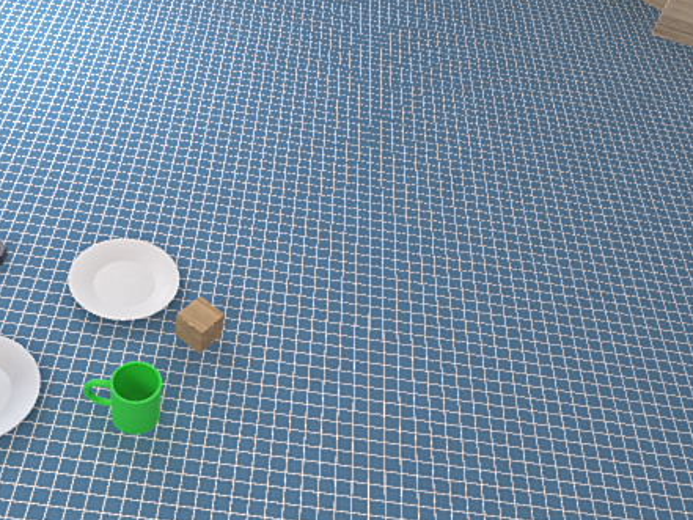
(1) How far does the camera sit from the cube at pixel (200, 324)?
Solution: 1.16 m.
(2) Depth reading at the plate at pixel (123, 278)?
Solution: 1.25 m.
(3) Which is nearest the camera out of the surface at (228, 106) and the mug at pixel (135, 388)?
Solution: The mug at pixel (135, 388).
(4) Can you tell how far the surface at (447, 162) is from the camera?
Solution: 1.61 m.
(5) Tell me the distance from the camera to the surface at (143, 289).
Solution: 1.24 m.
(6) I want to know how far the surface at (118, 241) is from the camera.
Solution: 1.28 m.
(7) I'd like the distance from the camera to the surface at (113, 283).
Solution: 1.24 m.
